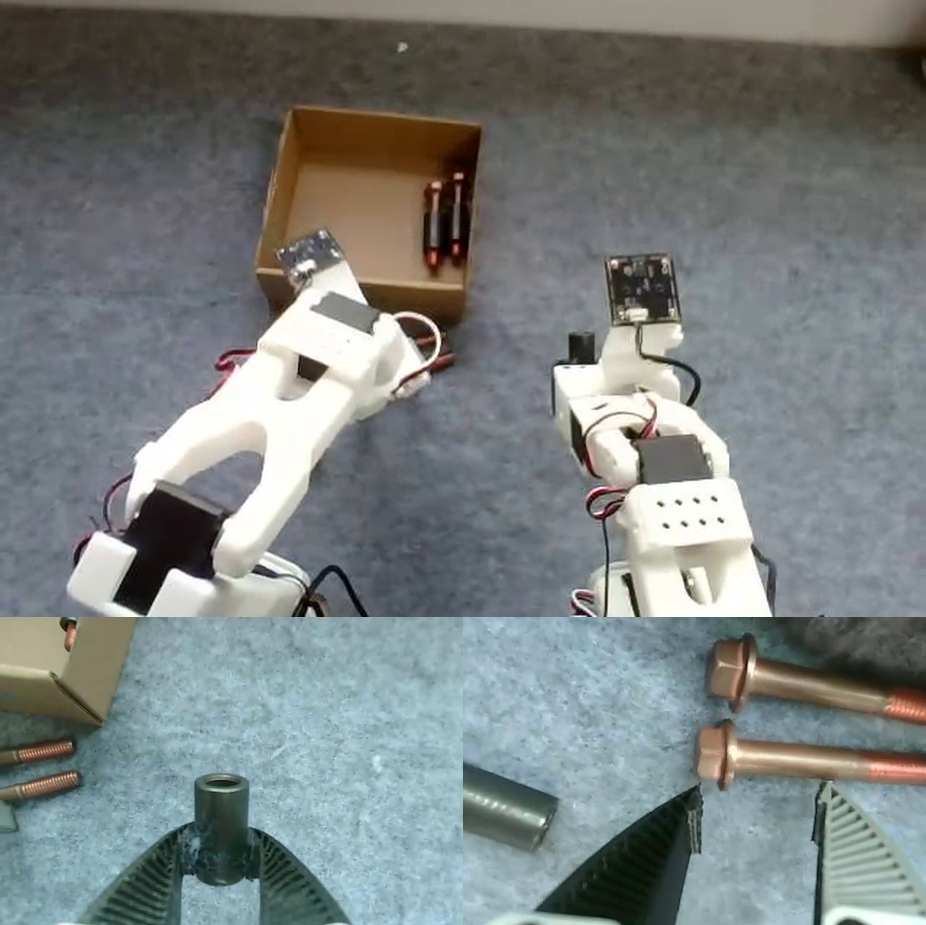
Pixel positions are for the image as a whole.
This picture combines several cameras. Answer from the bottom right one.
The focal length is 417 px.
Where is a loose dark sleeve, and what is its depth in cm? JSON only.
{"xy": [487, 801], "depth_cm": 11.5}
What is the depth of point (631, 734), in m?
0.123
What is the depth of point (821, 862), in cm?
9.3
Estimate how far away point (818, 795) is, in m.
0.120
